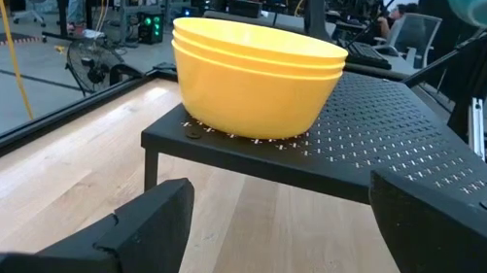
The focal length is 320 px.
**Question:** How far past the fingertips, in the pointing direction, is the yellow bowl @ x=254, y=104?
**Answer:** It's 87 mm.

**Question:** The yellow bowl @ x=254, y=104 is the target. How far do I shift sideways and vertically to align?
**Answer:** 8 mm to the left and 2 mm up, roughly.

